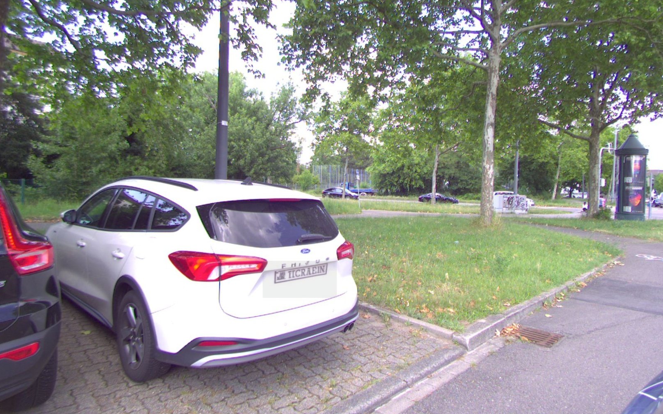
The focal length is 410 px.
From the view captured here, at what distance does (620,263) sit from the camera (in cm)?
879

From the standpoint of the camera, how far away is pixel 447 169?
6202 cm

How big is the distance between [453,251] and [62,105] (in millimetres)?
12845

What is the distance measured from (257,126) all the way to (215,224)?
22.8 meters

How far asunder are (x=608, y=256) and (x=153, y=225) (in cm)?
932

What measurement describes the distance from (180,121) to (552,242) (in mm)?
19152

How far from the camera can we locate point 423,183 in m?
63.7

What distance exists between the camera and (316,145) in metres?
44.8

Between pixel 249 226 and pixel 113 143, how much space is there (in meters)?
19.5

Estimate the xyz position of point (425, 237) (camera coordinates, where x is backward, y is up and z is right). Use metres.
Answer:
(-9.89, -0.71, 2.25)

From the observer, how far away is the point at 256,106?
89.0 ft

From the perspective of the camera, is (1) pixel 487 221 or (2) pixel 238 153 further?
(2) pixel 238 153

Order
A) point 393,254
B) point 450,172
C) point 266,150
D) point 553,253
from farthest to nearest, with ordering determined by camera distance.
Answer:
point 450,172 > point 266,150 > point 553,253 > point 393,254

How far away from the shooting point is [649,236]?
13419mm

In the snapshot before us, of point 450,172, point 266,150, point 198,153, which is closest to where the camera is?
point 198,153

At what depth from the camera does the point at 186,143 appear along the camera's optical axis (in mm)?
25569

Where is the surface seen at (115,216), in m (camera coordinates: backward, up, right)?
(-3.82, -0.08, -2.04)

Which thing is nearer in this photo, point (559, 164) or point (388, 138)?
point (388, 138)

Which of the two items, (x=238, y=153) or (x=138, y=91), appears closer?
(x=138, y=91)

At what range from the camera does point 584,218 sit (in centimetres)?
2052

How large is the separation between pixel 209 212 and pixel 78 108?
1356cm

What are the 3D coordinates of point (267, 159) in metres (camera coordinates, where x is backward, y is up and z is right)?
(-28.48, 3.20, -4.48)

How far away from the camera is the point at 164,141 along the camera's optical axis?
2013 centimetres
